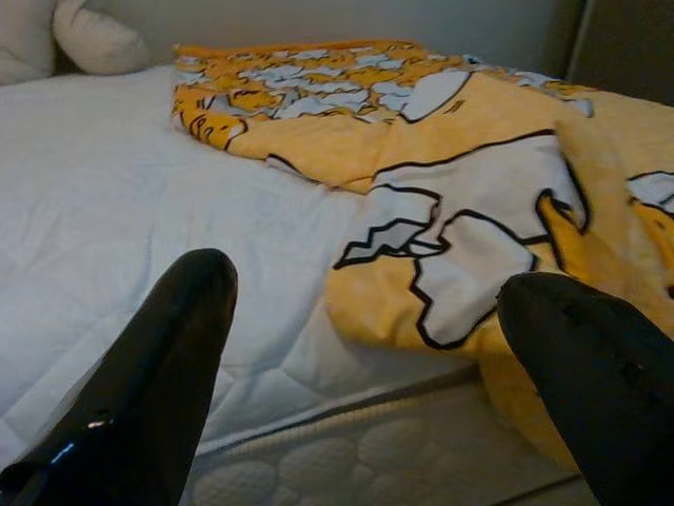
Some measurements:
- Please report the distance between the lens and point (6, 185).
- Somewhere near 50.1 cm.
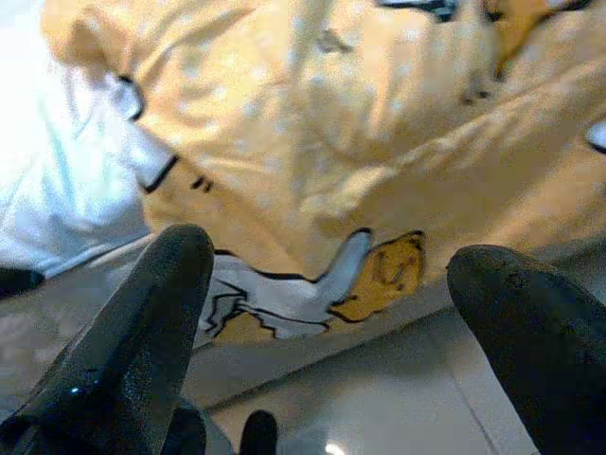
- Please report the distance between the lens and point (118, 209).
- Somewhere near 33.8 cm.
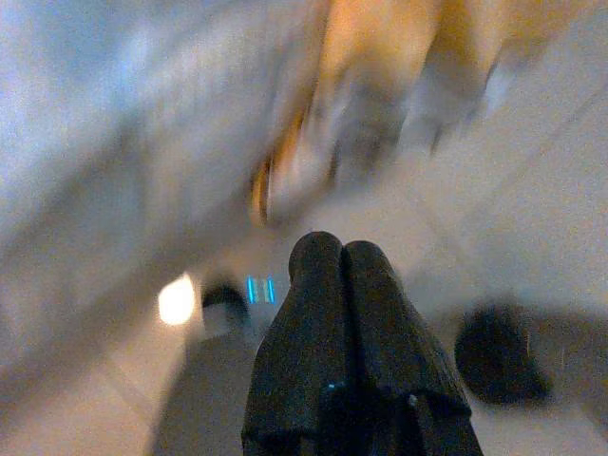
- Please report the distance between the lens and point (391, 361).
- Somewhere near 6.0 cm.
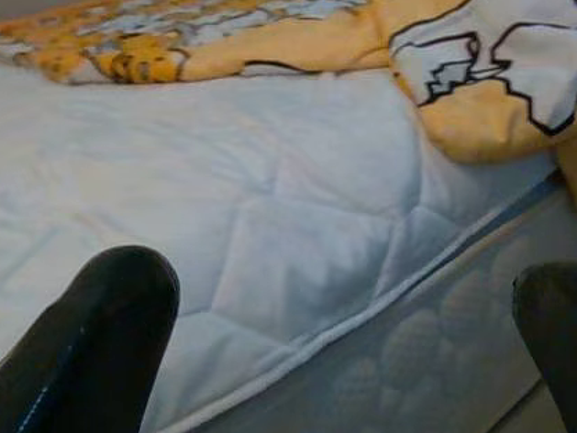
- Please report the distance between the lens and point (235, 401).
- Somewhere near 29.8 cm.
